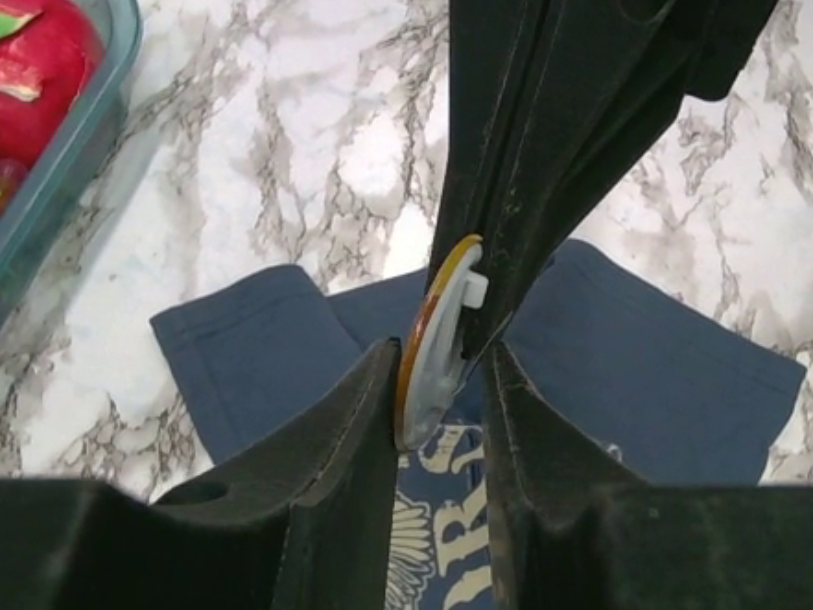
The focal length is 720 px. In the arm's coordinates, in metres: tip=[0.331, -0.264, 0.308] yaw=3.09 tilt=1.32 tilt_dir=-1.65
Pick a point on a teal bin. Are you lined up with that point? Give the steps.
Teal bin: at (96, 91)
Going straight down, the gripper lands at: (440, 357)
Error right in the image ≈ -0.178 m
Error up in the image ≈ 0.208 m
Image right, in the arm's axes = (cos(yaw), sin(yaw)) = (cos(3.09), sin(3.09)) = (-0.999, 0.052)
Image up, in the arm's axes = (-sin(yaw), cos(yaw)) = (-0.052, -0.999)
Move = error right × image right + error up × image up = -0.178 × (-0.999, 0.052) + 0.208 × (-0.052, -0.999) = (0.167, -0.217) m
Target = tip + move = (0.331, -0.264) + (0.167, -0.217) = (0.498, -0.481) m
Length of the move = √(0.167² + (-0.217)²) = 0.274 m
Lined up (within 0.02 m)? 0.274 ≥ 0.02, so no
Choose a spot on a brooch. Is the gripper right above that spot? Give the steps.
Brooch: at (430, 360)
Going straight down, the gripper lands at: (440, 357)
Error right in the image ≈ -0.003 m
Error up in the image ≈ -0.006 m
Image right, in the arm's axes = (cos(yaw), sin(yaw)) = (cos(3.09), sin(3.09)) = (-0.999, 0.052)
Image up, in the arm's axes = (-sin(yaw), cos(yaw)) = (-0.052, -0.999)
Move = error right × image right + error up × image up = -0.003 × (-0.999, 0.052) + (-0.006) × (-0.052, -0.999) = (0.003, 0.006) m
Target = tip + move = (0.331, -0.264) + (0.003, 0.006) = (0.334, -0.258) m
Length of the move = √(0.003² + 0.006²) = 0.007 m
Lined up (within 0.02 m)? 0.007 < 0.02, so yes
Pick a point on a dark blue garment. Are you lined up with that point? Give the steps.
Dark blue garment: at (651, 369)
Going straight down, the gripper lands at: (440, 357)
Error right in the image ≈ 0.151 m
Error up in the image ≈ 0.090 m
Image right, in the arm's axes = (cos(yaw), sin(yaw)) = (cos(3.09), sin(3.09)) = (-0.999, 0.052)
Image up, in the arm's axes = (-sin(yaw), cos(yaw)) = (-0.052, -0.999)
Move = error right × image right + error up × image up = 0.151 × (-0.999, 0.052) + 0.090 × (-0.052, -0.999) = (-0.156, -0.082) m
Target = tip + move = (0.331, -0.264) + (-0.156, -0.082) = (0.175, -0.346) m
Length of the move = √((-0.156)² + (-0.082)²) = 0.176 m
Lined up (within 0.02 m)? 0.176 ≥ 0.02, so no
